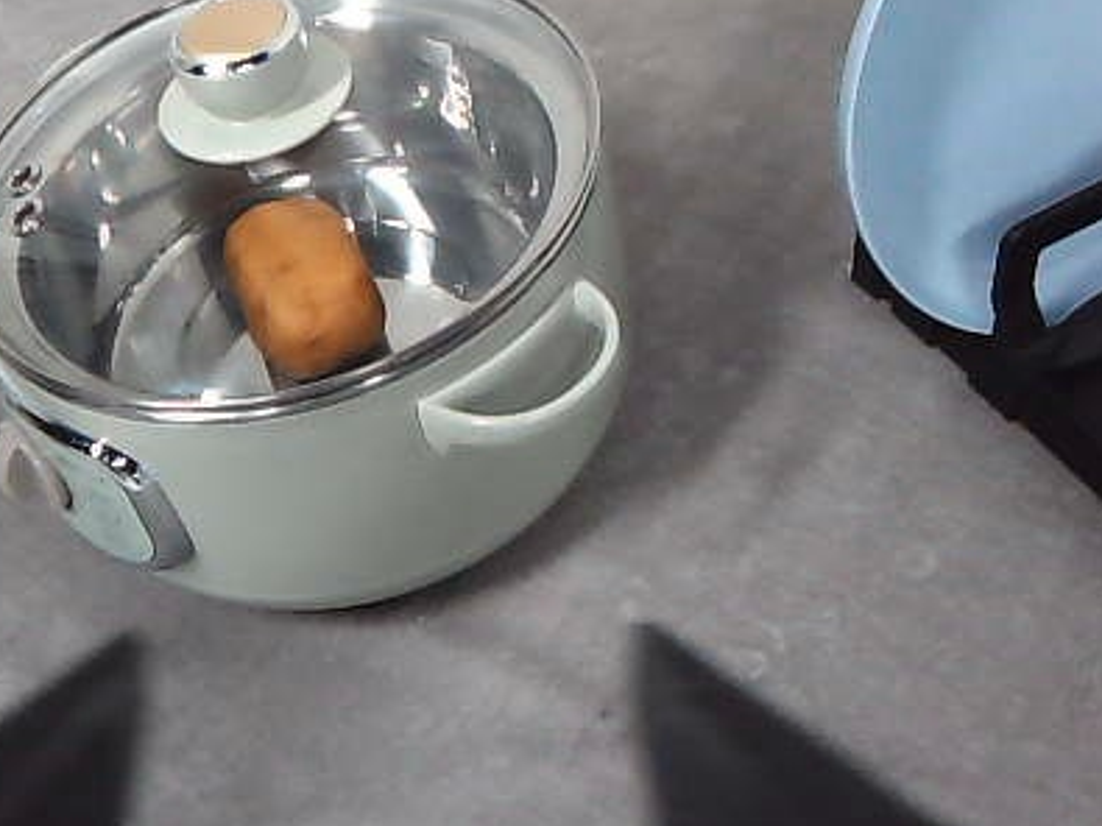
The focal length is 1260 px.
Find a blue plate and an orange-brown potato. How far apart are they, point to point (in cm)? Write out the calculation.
Blue plate: pixel (1058, 37), depth ≈ 46.9 cm
Orange-brown potato: pixel (305, 283), depth ≈ 48.1 cm
Gap in the image plane ≈ 29.3 cm
Depth gap = 48.1 − 46.9 = 1.2 cm
Total distance = √(gap in the image plane² + depth gap²) = √(29.3² + 1.2²) = 29.3 cm
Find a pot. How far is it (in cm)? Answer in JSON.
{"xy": [361, 470], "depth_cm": 40.8}
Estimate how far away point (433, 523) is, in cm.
43.4
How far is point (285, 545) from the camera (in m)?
0.431
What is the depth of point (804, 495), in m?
0.486
